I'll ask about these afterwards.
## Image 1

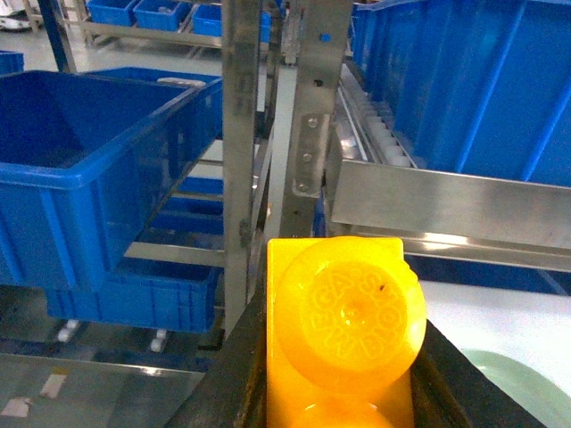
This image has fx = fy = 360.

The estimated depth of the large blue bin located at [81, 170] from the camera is 362 mm.
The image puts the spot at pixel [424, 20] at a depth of 386 mm.
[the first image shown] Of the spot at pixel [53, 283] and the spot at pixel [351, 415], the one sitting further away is the spot at pixel [53, 283].
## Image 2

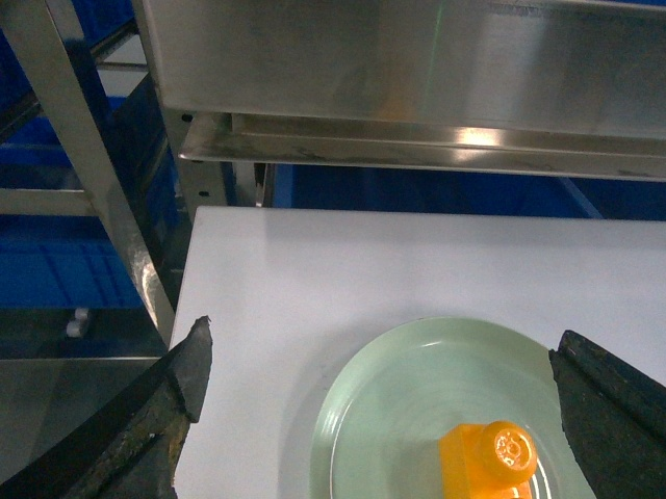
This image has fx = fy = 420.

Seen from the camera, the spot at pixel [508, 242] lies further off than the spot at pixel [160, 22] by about 147 mm.
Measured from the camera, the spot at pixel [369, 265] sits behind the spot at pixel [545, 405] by 56 mm.
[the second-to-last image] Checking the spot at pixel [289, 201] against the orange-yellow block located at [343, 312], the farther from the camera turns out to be the spot at pixel [289, 201].
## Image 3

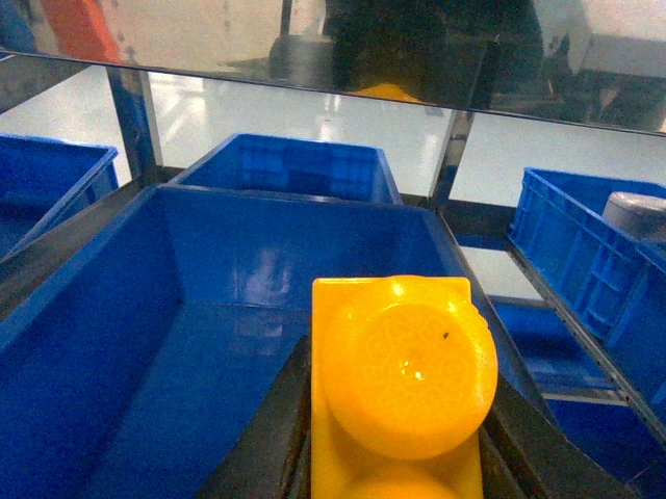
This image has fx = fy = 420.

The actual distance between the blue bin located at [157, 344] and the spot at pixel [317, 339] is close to 495 mm.
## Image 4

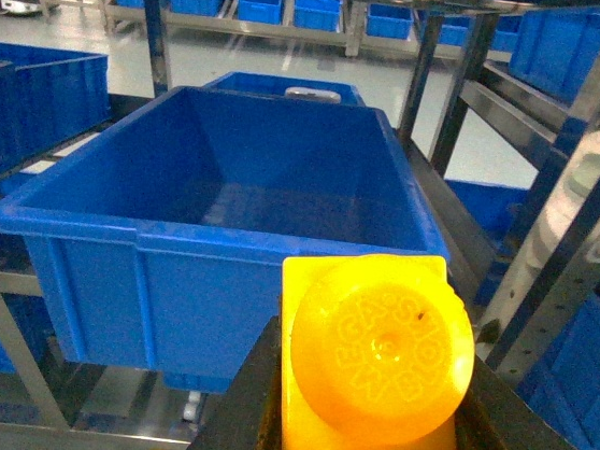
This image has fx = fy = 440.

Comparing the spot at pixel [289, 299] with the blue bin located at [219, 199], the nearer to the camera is the spot at pixel [289, 299].
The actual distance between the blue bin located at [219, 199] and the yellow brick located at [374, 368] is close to 715 mm.
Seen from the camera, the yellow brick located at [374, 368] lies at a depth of 64 mm.
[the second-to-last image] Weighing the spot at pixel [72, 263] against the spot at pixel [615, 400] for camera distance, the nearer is the spot at pixel [72, 263].
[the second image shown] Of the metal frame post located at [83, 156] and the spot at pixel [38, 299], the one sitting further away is the spot at pixel [38, 299].
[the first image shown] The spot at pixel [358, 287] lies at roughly 68 mm from the camera.
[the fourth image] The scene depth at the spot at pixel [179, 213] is 708 mm.
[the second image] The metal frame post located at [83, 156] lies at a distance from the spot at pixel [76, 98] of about 63 mm.
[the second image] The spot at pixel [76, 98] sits 341 mm from the camera.
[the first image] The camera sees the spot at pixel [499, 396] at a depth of 63 mm.
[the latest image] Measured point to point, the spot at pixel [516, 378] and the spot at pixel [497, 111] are 504 mm apart.
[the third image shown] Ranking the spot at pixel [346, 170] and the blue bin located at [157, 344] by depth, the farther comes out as the spot at pixel [346, 170].
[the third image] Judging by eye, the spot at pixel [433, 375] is 66 mm from the camera.
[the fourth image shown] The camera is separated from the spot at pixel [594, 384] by 599 mm.
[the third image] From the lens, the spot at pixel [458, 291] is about 74 mm away.
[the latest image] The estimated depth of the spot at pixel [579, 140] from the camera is 484 mm.
